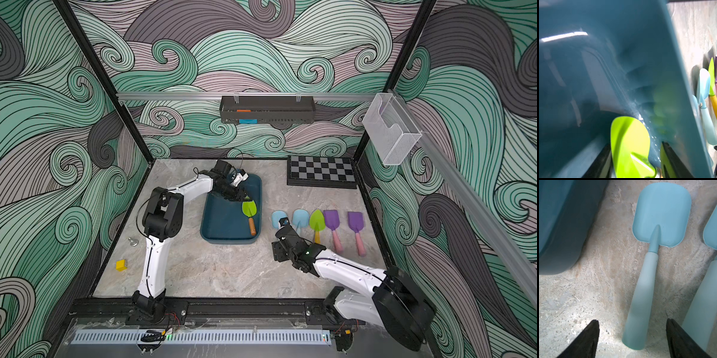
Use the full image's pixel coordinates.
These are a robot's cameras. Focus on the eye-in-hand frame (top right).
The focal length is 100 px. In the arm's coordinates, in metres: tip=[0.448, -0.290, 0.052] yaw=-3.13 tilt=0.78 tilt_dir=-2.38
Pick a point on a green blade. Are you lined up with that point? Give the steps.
Green blade: pixel (630, 138)
Spot straight below the gripper: (628, 140)
Error right in the image ≈ 0.003 m
Error up in the image ≈ 0.001 m
Image right, in the arm's axes = (cos(yaw), sin(yaw)) = (cos(-3.13), sin(-3.13)) = (-1.000, -0.012)
Image up, in the arm's axes = (-sin(yaw), cos(yaw)) = (0.012, -1.000)
Move = error right × image right + error up × image up = 0.003 × (-1.000, -0.012) + 0.001 × (0.012, -1.000) = (-0.003, -0.001) m
Target = tip + move = (0.448, -0.290) + (-0.003, -0.001) = (0.445, -0.291) m
Length of the move = √((-0.003)² + (-0.001)²) = 0.003 m
Lined up (within 0.02 m)? 0.003 < 0.02, so yes
